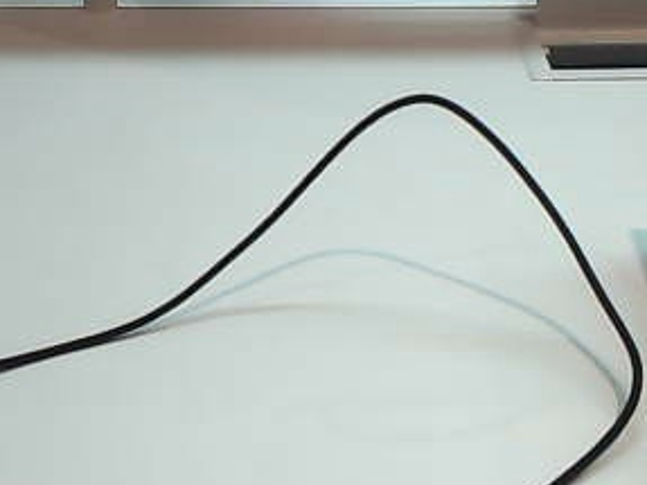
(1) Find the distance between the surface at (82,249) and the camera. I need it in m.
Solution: The depth is 0.478 meters.
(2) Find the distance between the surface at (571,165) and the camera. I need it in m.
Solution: The depth is 0.535 meters.
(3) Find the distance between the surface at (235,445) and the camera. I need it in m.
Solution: The depth is 0.348 meters.
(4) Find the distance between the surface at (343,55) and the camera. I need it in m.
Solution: The depth is 0.705 meters.
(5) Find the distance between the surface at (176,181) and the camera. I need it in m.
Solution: The depth is 0.538 meters.
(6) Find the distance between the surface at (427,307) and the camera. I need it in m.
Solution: The depth is 0.420 meters.
